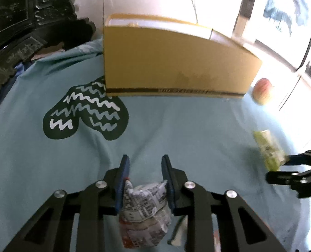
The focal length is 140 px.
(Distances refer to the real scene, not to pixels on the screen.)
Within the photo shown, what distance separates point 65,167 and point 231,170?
218 mm

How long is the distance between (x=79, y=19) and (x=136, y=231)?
0.440 meters

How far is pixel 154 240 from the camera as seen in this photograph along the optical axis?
0.076 m

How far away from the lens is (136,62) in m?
0.188

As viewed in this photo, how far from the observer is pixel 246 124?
244 millimetres

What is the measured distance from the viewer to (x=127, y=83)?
0.702ft

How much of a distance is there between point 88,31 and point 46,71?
15.9cm

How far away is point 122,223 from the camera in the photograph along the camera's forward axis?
7.7 cm

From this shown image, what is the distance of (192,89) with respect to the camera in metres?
0.250

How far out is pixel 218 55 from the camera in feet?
0.653

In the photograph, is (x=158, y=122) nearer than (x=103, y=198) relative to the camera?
No

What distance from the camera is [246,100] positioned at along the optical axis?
30.6 centimetres

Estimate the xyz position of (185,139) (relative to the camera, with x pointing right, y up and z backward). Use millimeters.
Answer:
(43, -20, -195)

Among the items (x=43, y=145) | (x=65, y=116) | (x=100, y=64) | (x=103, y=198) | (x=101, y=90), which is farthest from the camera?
(x=100, y=64)

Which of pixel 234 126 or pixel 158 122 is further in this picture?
pixel 234 126

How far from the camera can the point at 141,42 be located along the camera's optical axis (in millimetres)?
165

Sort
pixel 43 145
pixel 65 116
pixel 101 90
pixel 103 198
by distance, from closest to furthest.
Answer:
pixel 103 198, pixel 43 145, pixel 65 116, pixel 101 90

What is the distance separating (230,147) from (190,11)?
43.0 centimetres

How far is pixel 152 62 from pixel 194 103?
0.109 m

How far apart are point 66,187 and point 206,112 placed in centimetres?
24.3

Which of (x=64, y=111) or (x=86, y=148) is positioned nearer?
(x=86, y=148)

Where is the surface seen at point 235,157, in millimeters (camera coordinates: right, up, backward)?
(125, -48, -190)

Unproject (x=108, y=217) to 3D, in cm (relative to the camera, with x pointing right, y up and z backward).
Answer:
(-4.5, -9.2, -11.3)
